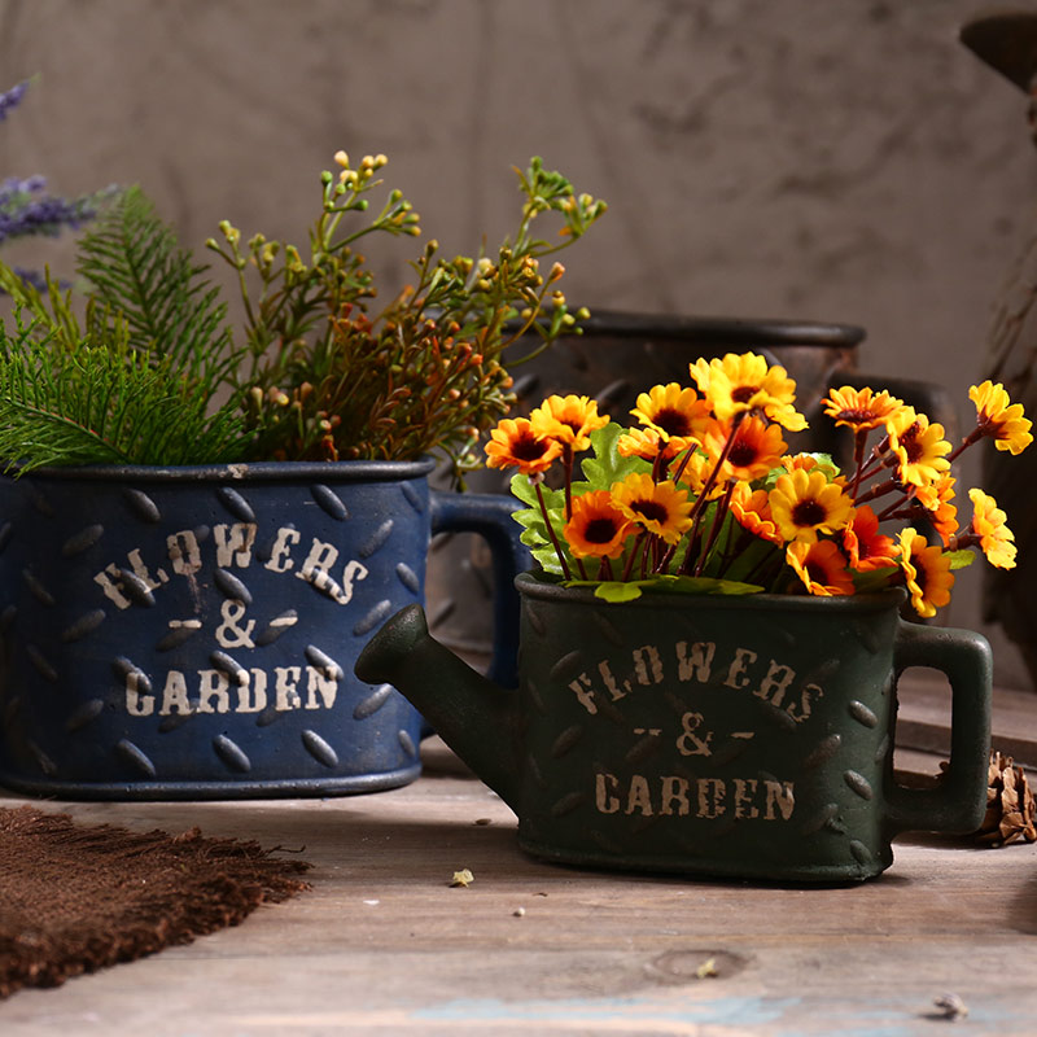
> Give me a length estimate for the artificial flower bouquet near <751, 489>.
around 16.8 cm
> Does the watering can handle near <963, 731> have a width larger than 5 cm? True or false?
false
> Length of the green watering can planter near <703, 730>?
around 20.6 cm
> Estimate, in the real 3D scene, the distance from the green fern-like foliage near <157, 291> to the dark metal pot in background near <616, 389>.
around 19.4 cm
> Actual length of the watering can handle near <963, 731>, please.
around 6.6 cm
